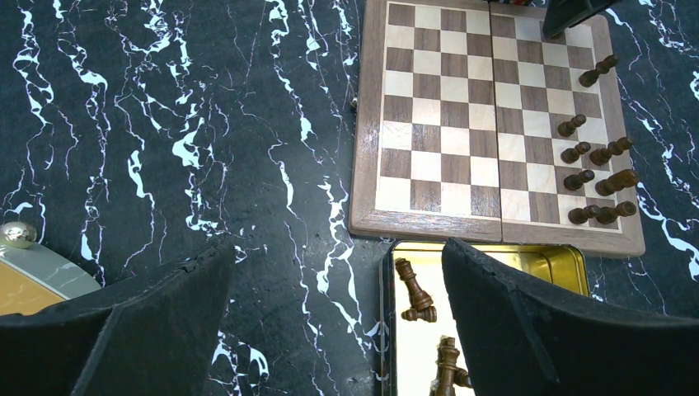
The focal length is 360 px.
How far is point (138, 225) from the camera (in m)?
0.341
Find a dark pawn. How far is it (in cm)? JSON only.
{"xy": [588, 78], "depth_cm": 38.2}
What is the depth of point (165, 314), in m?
0.090
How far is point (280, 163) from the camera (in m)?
0.368
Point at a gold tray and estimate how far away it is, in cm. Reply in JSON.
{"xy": [551, 261], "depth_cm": 33.6}
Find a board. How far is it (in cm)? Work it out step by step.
Location: (462, 171)
Edge pixels: (357, 112), (625, 136)
Span in pixels = √((625 − 357)² + (136 − 112)²) = 269 px
Real span ≈ 28.5 cm
Distance = focal length × real span / span in pixels = 360 × 28.5 / 269 = 38.1 cm
